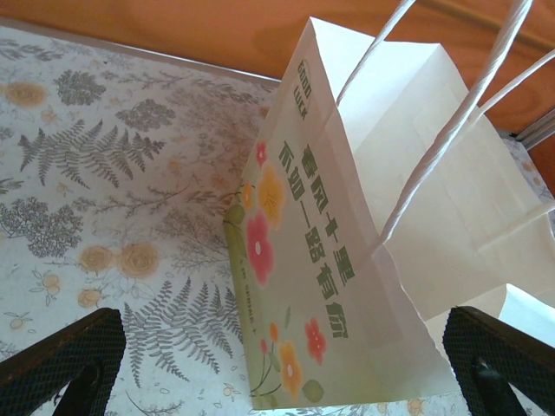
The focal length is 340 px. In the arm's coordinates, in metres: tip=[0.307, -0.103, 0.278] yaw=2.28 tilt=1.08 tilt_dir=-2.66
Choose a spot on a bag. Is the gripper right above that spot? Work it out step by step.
Bag: at (334, 316)
Where the gripper would land: (172, 391)
Error right in the image ≈ 0.063 m
Error up in the image ≈ 0.028 m
Image right, in the arm's axes = (cos(yaw), sin(yaw)) = (cos(2.28), sin(2.28)) = (-0.651, 0.759)
Image up, in the arm's axes = (-sin(yaw), cos(yaw)) = (-0.759, -0.651)
Move = error right × image right + error up × image up = 0.063 × (-0.651, 0.759) + 0.028 × (-0.759, -0.651) = (-0.062, 0.030) m
New position = tip + move = (0.307, -0.103) + (-0.062, 0.030) = (0.245, -0.073) m
Length of the move = √((-0.062)² + 0.030²) = 0.069 m
Lined up (within 0.02 m)? 0.069 ≥ 0.02, so no
